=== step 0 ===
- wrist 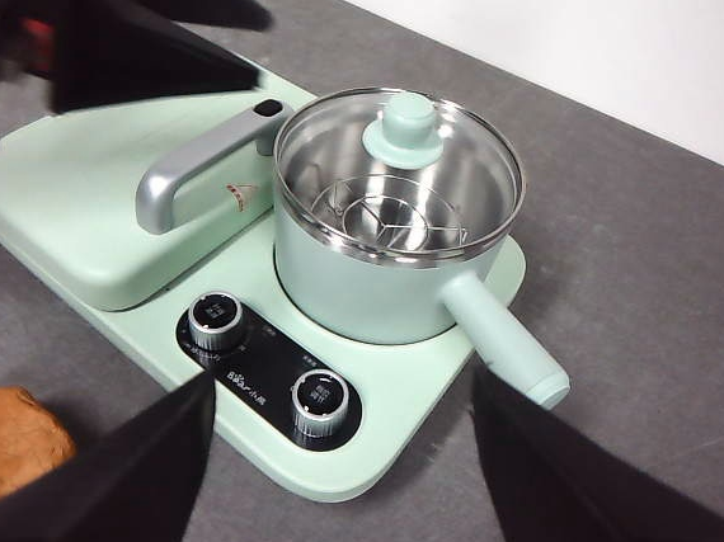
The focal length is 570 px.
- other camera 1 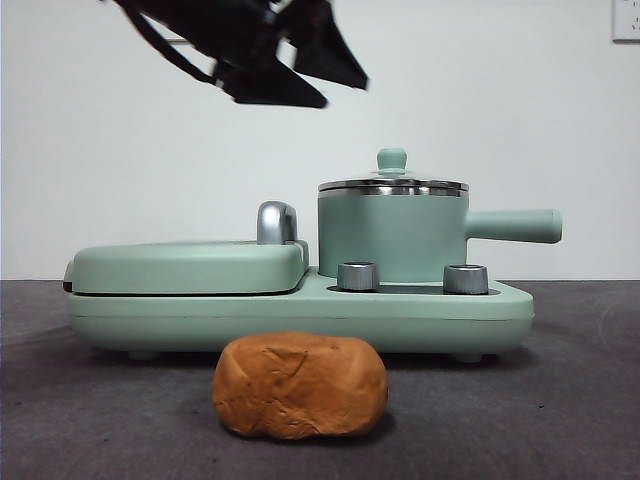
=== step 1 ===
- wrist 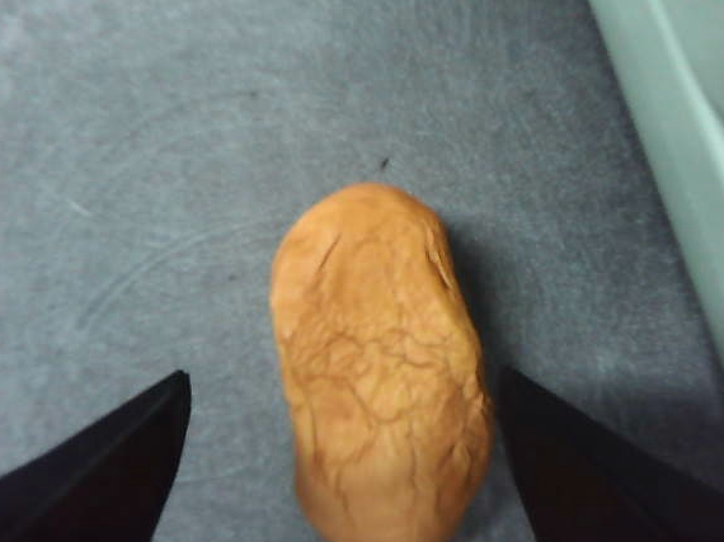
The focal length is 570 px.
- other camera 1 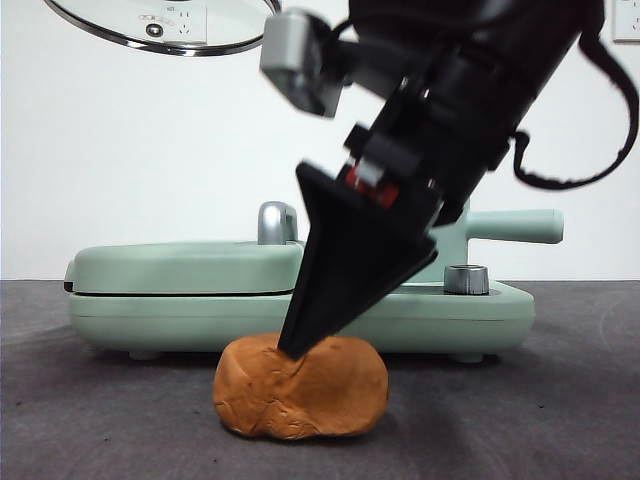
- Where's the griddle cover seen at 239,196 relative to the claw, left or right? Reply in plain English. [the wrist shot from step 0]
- Easy: left.
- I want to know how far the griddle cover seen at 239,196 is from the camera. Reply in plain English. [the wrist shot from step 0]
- The depth is 41.2 cm.
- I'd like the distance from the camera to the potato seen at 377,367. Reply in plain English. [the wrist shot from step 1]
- Somewhere near 12.6 cm.
